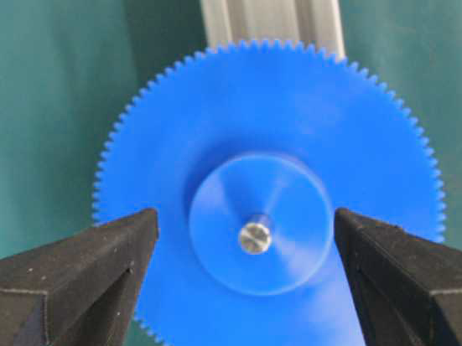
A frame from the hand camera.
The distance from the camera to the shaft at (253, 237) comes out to 19.9cm.
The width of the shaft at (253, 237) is 1.2cm.
